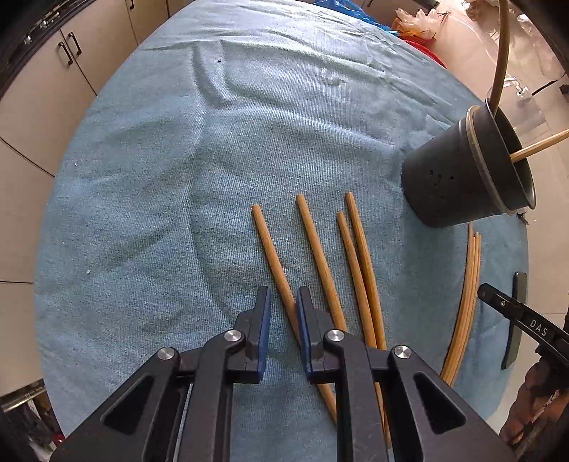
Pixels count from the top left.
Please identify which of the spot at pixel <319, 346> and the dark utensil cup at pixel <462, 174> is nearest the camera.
spot at pixel <319, 346>
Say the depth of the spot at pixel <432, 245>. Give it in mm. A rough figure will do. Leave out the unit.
159
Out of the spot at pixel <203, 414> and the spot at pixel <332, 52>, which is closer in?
spot at pixel <203, 414>
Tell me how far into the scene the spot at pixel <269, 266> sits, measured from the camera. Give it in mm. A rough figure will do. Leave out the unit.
130
